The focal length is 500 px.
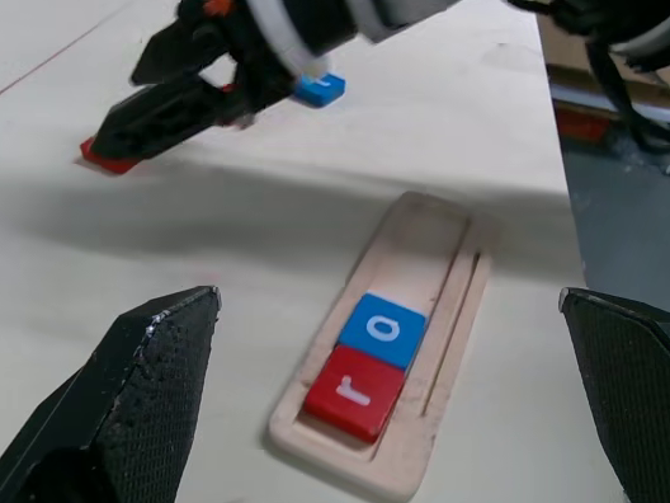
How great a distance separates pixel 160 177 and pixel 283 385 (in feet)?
0.499

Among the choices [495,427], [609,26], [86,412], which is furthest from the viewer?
[609,26]

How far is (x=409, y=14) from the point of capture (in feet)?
0.708

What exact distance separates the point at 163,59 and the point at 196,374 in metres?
0.194

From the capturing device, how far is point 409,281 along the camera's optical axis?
0.792ft

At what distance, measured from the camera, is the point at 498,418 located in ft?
0.643

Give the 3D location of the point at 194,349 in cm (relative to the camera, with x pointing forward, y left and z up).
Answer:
(8.8, 2.5, -1.7)

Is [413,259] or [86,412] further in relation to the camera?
[413,259]

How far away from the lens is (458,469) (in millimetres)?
180

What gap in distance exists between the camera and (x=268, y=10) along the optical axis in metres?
0.211

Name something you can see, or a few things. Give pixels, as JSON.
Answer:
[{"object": "blue block", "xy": [319, 89]}]

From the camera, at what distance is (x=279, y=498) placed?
167 millimetres

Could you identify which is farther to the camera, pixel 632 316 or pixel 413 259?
pixel 413 259

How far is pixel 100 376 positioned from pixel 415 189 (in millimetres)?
254

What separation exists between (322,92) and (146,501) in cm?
32.9

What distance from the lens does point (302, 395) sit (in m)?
0.192

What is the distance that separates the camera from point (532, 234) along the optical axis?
0.281 m

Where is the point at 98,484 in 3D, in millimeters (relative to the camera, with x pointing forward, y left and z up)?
(58, 28, -28)
